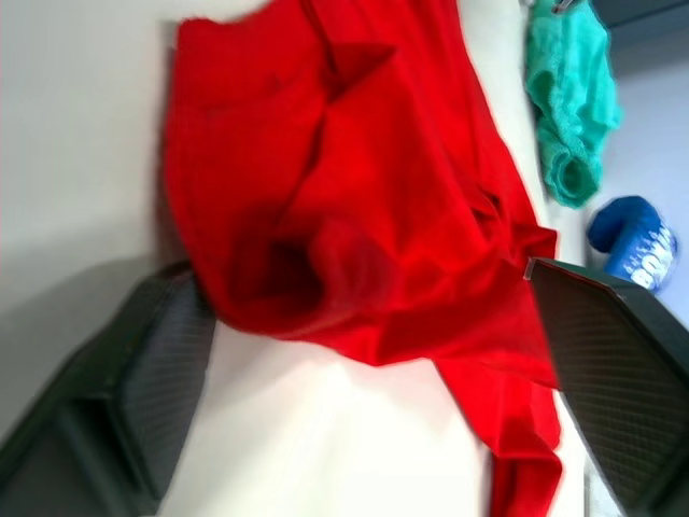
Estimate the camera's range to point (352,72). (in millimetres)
132
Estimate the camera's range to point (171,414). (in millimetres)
68
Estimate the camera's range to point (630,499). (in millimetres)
66
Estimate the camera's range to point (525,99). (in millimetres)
377
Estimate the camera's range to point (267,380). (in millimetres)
104
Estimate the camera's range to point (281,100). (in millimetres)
112
